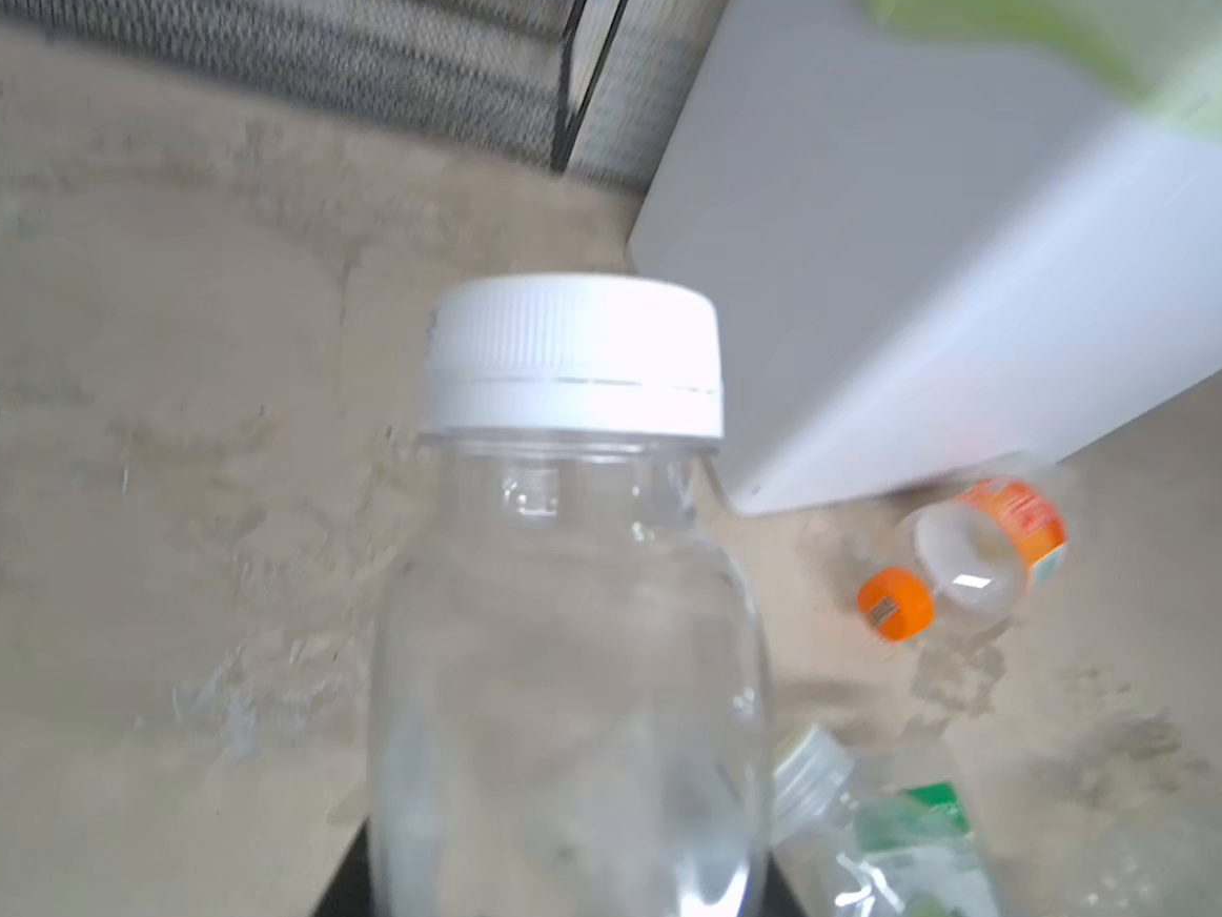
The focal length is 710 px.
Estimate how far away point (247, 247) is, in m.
0.40
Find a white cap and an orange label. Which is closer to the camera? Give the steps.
White cap: pixel (546, 352), depth ≈ 7.1 cm
Orange label: pixel (1009, 501), depth ≈ 37.0 cm
Depths: 7.1 < 37.0
Answer: white cap
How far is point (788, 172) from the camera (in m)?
0.32
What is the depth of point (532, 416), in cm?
7.0
